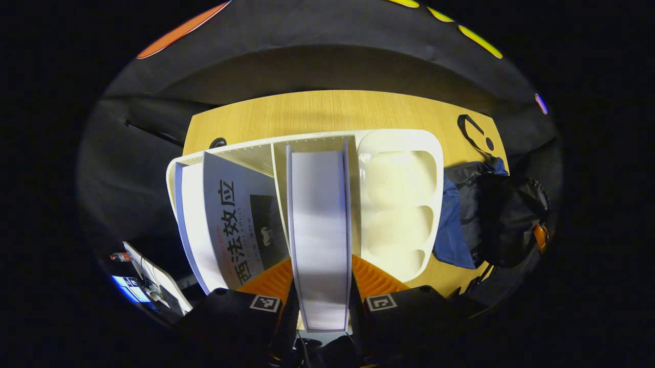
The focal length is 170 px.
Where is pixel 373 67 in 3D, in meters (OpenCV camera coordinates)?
(0.101, -0.293, 0.253)

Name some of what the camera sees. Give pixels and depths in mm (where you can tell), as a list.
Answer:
- book (318,220): 103 mm
- bag (491,214)
- white bookshelf (399,153): 154 mm

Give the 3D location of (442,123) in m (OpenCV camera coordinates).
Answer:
(0.328, -0.204, 0.343)

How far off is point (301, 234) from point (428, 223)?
157 millimetres

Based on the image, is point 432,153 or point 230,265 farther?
point 432,153

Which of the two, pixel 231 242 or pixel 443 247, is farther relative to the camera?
pixel 443 247

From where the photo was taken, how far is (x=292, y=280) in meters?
0.097

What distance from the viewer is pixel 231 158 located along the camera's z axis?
6.40 inches

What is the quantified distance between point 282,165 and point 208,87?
0.360m

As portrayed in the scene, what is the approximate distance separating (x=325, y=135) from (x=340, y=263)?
119 mm

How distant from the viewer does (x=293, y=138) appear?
0.140 meters

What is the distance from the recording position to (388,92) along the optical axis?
35.2 cm

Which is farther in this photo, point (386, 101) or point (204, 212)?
point (386, 101)

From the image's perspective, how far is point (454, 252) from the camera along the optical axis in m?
0.304

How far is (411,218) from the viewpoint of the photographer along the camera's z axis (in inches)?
6.63

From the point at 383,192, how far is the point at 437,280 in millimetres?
450

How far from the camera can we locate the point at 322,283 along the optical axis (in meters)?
0.098

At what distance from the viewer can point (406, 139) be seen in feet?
0.472
